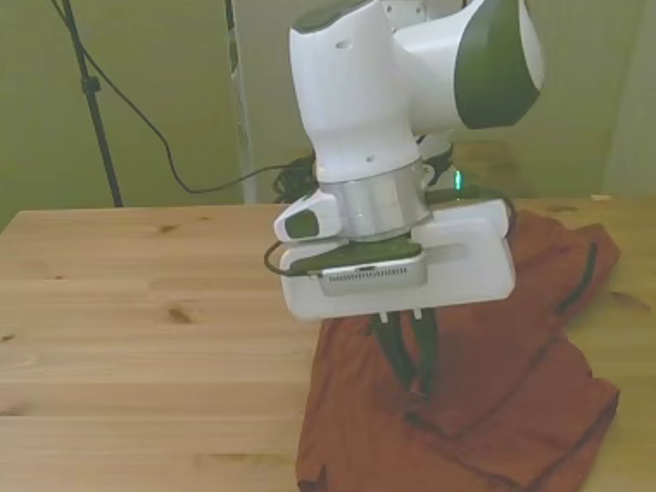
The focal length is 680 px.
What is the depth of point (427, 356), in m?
0.596
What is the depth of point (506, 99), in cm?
53.4
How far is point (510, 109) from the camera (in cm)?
54.2
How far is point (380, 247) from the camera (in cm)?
55.1
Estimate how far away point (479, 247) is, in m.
0.538
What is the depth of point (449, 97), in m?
0.548
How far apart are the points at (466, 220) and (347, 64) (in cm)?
15.2
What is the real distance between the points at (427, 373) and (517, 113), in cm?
23.5
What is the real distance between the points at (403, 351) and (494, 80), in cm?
24.6
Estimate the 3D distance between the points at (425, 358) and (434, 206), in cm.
13.8
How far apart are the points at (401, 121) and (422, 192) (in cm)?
5.9
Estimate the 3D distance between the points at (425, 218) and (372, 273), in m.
0.067
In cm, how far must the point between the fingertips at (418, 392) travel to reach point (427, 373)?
3.1
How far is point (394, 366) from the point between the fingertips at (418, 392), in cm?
3.8
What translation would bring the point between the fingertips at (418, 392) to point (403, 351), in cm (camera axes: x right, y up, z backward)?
-1.6, 4.0, 1.4
